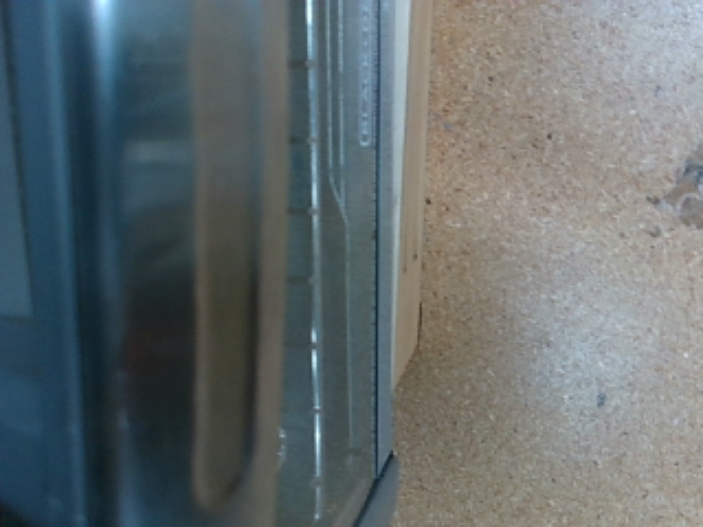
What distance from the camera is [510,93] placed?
0.281m

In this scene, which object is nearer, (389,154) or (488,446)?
(389,154)

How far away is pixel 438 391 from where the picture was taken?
31.4cm

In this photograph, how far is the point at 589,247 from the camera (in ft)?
0.936

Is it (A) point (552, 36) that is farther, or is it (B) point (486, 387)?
(B) point (486, 387)

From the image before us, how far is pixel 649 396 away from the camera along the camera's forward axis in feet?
0.957

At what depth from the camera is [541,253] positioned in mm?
290

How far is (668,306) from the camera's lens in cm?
28.3

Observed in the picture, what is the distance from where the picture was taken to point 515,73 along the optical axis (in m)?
0.279

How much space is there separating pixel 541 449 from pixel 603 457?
2.6 cm

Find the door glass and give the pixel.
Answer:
[299,330]

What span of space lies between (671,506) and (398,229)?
18.1 cm

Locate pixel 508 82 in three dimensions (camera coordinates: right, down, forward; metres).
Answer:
(0.060, -0.075, 0.280)

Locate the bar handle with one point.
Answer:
(231, 264)

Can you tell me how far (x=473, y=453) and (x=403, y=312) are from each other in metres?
0.087

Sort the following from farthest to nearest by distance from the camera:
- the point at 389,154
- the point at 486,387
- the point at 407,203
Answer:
1. the point at 486,387
2. the point at 407,203
3. the point at 389,154

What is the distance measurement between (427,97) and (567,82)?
5.7 centimetres

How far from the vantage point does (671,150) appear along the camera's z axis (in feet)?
0.889

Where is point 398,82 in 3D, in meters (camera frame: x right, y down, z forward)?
(0.012, -0.059, 0.220)
